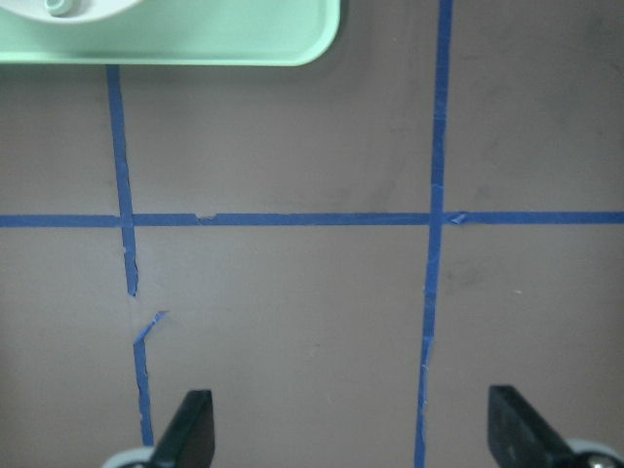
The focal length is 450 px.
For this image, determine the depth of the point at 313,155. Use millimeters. 343 millimeters
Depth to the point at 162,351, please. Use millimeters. 380 millimeters
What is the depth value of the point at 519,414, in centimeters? 12.4 centimeters
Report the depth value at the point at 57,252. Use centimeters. 35.8 centimeters
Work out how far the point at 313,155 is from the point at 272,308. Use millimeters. 129 millimeters
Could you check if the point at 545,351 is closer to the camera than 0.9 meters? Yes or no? yes
